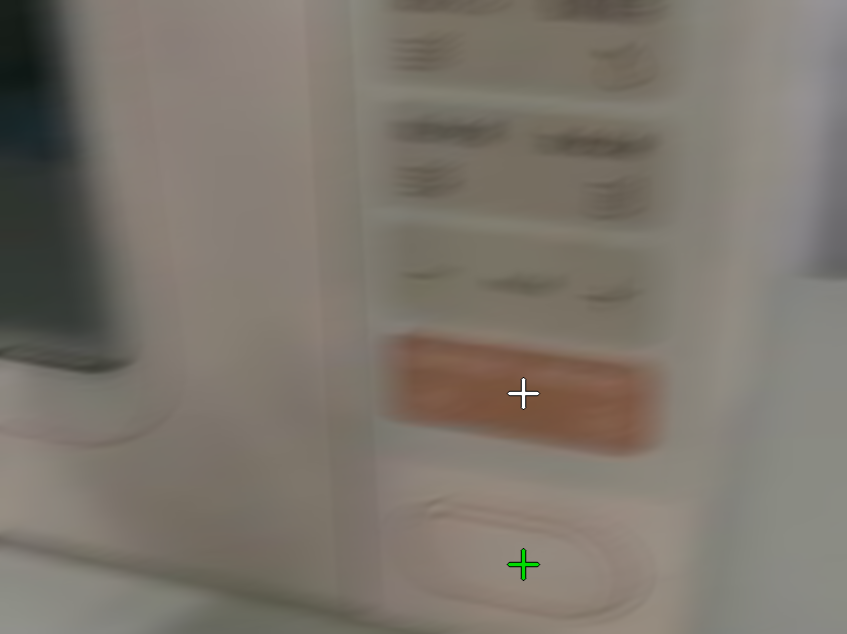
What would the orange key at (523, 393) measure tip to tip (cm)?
5.7 centimetres.
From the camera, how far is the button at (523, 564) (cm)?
27.5 centimetres.
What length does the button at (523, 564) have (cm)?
5.8 centimetres.
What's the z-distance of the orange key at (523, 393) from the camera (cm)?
25.3 centimetres.
